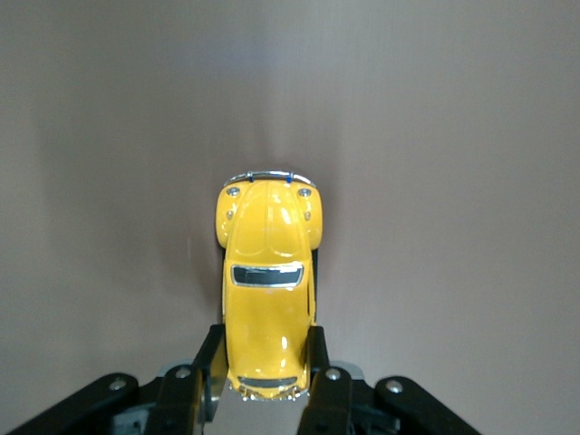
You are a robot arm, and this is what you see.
Operator: I'd like the distance from the camera to the point at (72, 418).
Robot: about 9.5 centimeters
Operator: Work out how far the point at (323, 355) is from the camera's viewpoint.
Robot: about 13.2 centimeters
Operator: Would you say the point at (506, 206) lies more than 10 centimeters from where the camera is?
Robot: yes
